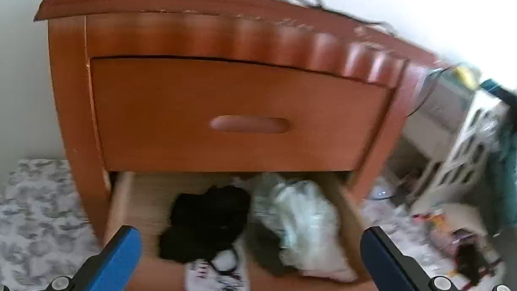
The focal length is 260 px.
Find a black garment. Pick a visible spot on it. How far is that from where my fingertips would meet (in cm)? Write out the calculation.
Where the fingertips would meet: at (248, 221), depth ≈ 13.1 cm
Black garment: at (207, 222), depth ≈ 35.8 cm
Forward = object depth - fingertip depth = 35.8 - 13.1 = 22.7 cm
Right of the fingertips ≈ -6.0 cm
Down from the fingertips ≈ 6.3 cm
Total distance = √(forward² + right² + down²) = √(22.7² + (-6.0)² + 6.3²) = 24.3 cm
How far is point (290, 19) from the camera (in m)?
0.214
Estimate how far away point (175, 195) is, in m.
0.423
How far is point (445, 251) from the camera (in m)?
0.609
